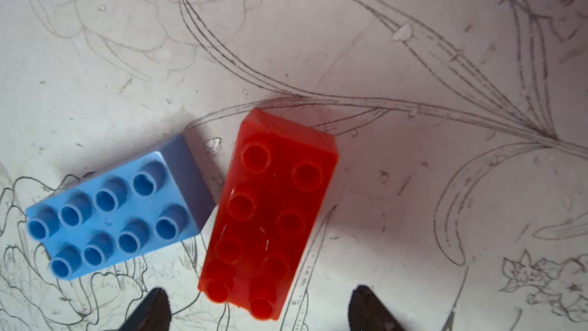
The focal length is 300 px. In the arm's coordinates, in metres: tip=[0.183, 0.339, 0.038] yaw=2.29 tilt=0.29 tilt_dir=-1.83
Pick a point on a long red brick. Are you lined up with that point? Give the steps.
Long red brick: at (268, 214)
Where the gripper would land: (265, 284)
Offset right in the image ~ 0.000 m
Offset up in the image ~ 0.025 m
Image right, in the arm's axes = (cos(yaw), sin(yaw)) = (cos(2.29), sin(2.29)) = (-0.659, 0.752)
Image up, in the arm's axes = (-sin(yaw), cos(yaw)) = (-0.752, -0.659)
Move = offset right * image right + offset up * image up = 0.000 * (-0.659, 0.752) + 0.025 * (-0.752, -0.659) = (-0.019, -0.016) m
New position = tip + move = (0.183, 0.339) + (-0.019, -0.016) = (0.164, 0.323) m
Length of the move = sqrt((-0.019)**2 + (-0.016)**2) = 0.025 m
Lined up (within 0.02 m)? 0.025 >= 0.02, so no
